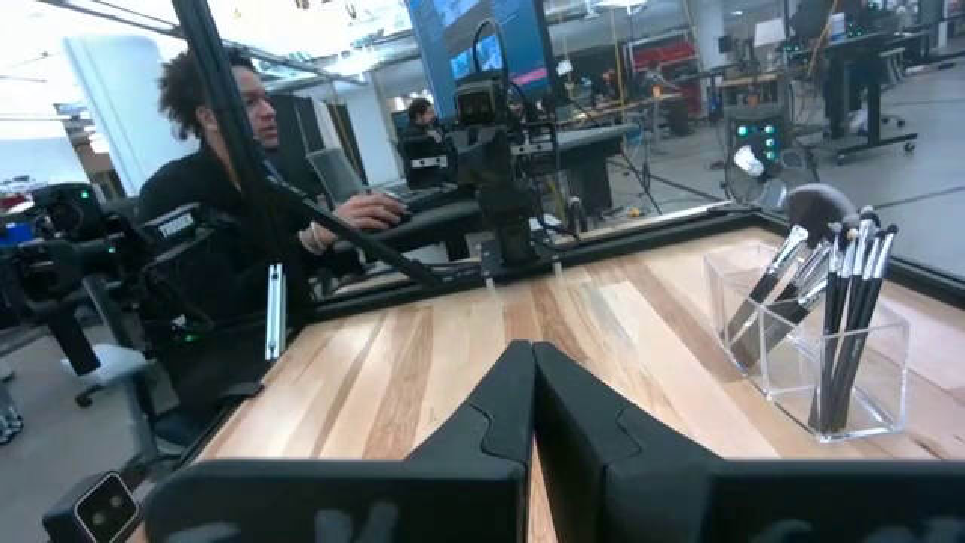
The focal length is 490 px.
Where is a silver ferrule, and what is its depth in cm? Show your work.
Location: (792, 246)
Opposite edges: (773, 275), (803, 228)
Size in the image = sqrt((803 - 773)^2 + (275 - 228)^2) = 56 px
True size: about 4.4 cm
Depth = focal length * true size / size in the image = 490 * 4.4 / 56 = 38.5 cm
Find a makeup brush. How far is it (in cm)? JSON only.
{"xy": [852, 349], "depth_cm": 31.2}
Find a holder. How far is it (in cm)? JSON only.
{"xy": [839, 394], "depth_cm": 31.7}
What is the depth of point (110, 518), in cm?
37.0
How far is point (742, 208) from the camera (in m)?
0.759
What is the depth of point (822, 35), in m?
3.596
